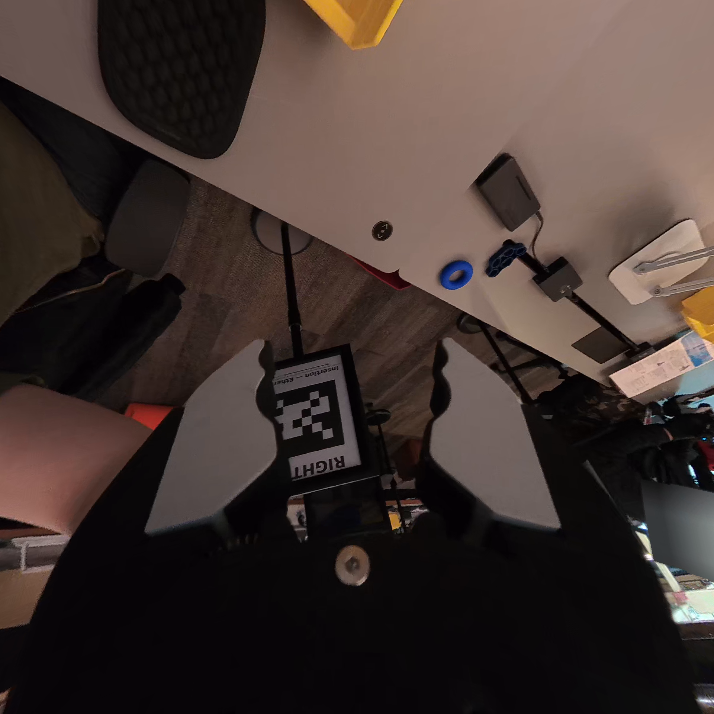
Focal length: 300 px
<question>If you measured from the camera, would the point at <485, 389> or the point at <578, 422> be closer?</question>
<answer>the point at <485, 389></answer>
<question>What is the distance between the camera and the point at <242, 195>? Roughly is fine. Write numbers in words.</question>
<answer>sixteen inches</answer>
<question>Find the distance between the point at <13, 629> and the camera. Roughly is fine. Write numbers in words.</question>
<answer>forty-five inches</answer>
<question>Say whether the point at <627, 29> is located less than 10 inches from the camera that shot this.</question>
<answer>no</answer>
